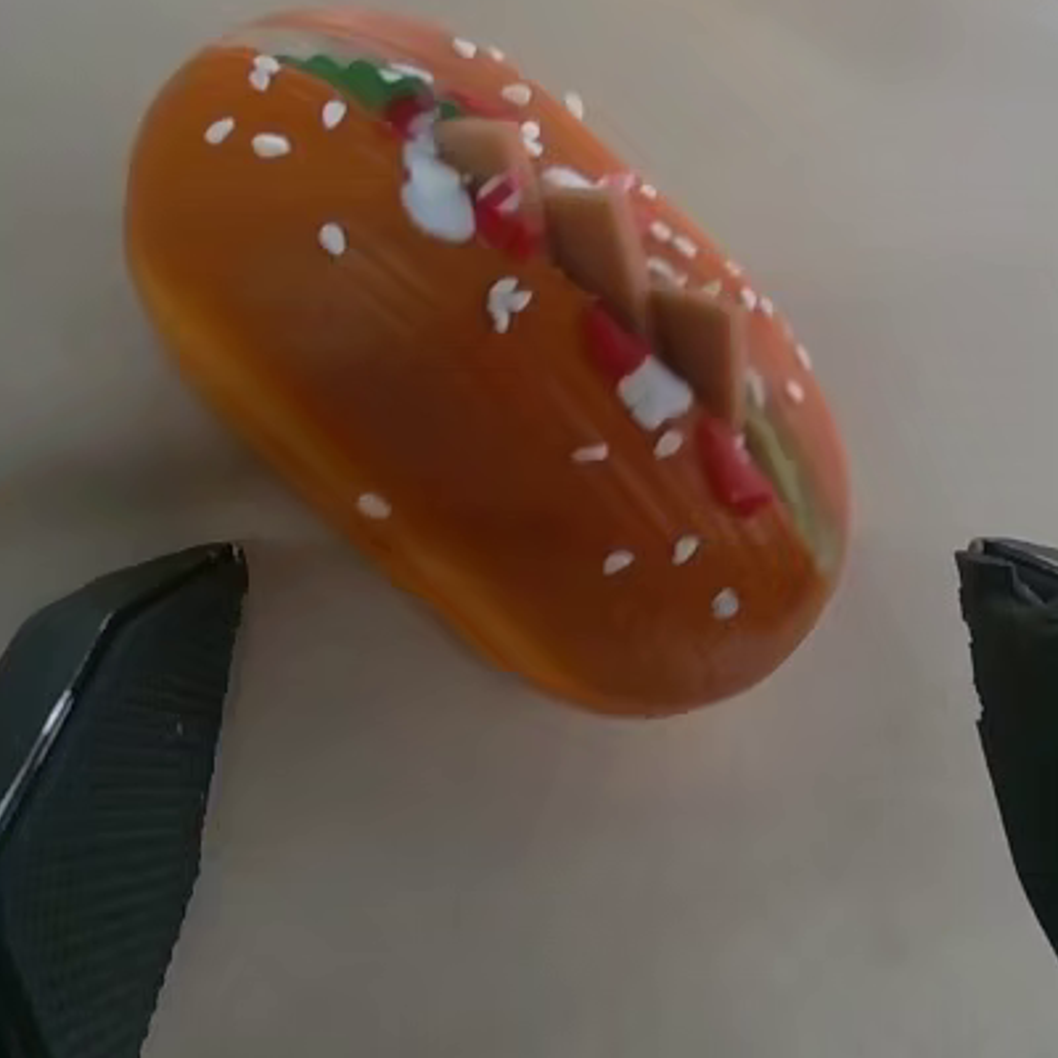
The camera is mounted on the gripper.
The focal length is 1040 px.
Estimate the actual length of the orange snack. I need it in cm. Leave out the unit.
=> 7.7
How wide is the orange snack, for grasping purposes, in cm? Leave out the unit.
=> 4.1
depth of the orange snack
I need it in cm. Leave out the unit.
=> 8.6
